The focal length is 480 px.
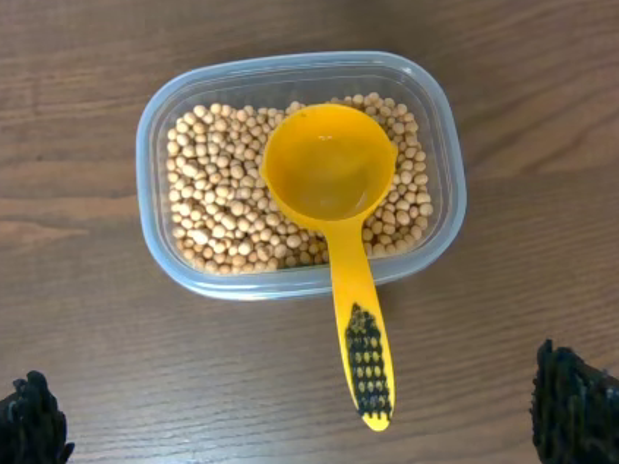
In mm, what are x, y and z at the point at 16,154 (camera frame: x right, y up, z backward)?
(-191, 51, -297)

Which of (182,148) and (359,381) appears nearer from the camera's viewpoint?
(359,381)

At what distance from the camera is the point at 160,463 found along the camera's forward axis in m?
0.272

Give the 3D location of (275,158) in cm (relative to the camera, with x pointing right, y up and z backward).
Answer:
(-1.8, 3.7, -24.2)

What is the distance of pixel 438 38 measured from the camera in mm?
337

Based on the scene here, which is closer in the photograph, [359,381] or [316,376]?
[359,381]

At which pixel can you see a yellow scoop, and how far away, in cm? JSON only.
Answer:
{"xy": [328, 163], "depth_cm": 25.3}

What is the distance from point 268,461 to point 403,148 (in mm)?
197

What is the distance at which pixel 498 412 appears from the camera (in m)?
0.294

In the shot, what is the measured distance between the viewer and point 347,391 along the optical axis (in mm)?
289

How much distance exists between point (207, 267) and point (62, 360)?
12.2 cm

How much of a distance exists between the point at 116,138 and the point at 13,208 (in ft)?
0.258

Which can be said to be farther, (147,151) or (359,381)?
(147,151)

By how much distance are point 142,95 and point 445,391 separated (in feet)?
0.889

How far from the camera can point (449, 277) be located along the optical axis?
1.005 ft

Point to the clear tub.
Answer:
(157, 139)

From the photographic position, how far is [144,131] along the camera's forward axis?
229mm

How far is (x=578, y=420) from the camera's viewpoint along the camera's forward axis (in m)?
0.082

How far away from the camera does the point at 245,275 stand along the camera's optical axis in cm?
22.9
